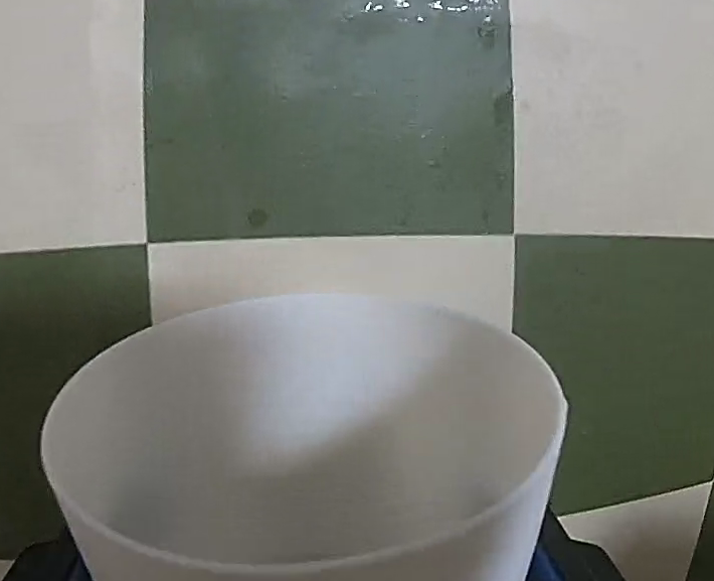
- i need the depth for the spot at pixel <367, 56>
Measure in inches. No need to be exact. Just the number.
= 5
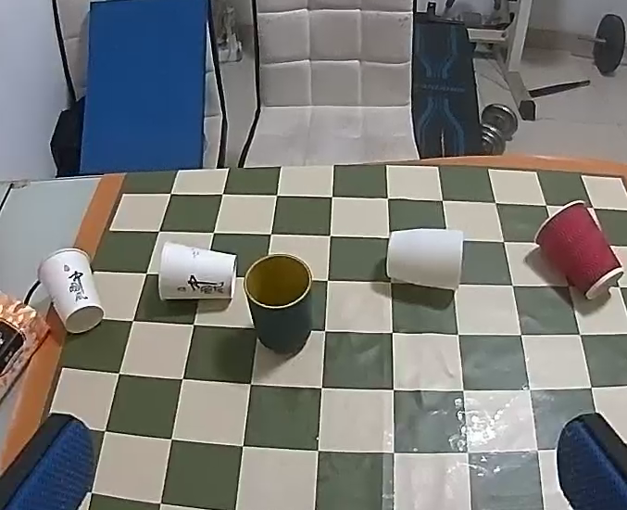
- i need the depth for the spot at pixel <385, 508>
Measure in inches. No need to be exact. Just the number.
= 20
